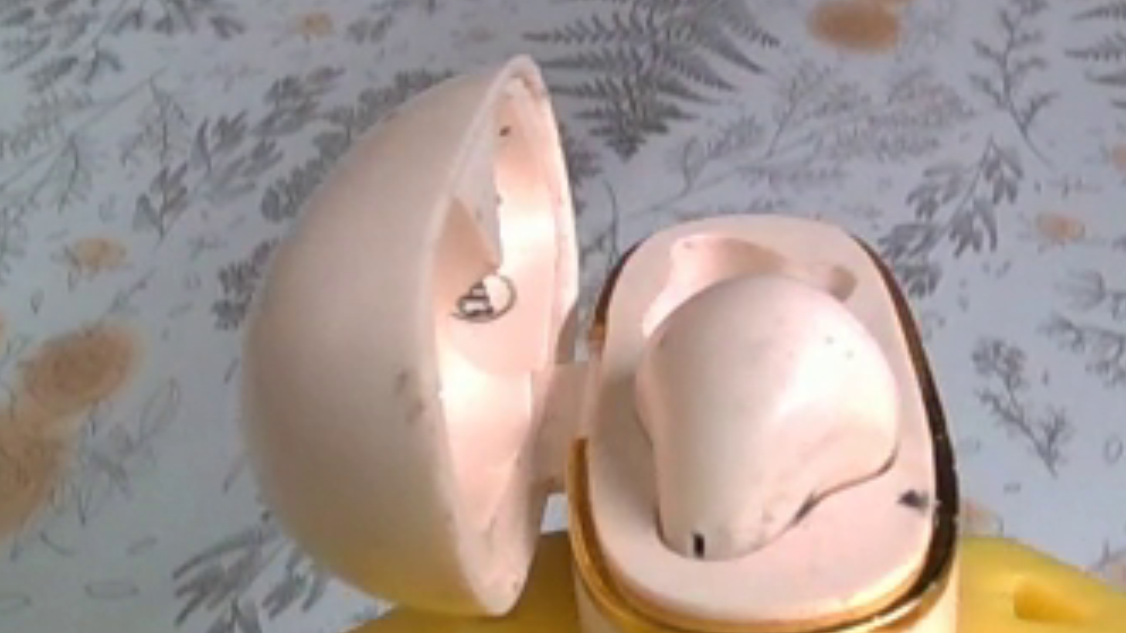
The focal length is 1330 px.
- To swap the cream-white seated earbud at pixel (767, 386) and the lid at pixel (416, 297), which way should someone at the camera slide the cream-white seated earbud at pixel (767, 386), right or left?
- left
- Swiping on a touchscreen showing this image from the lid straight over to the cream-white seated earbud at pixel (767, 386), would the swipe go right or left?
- right
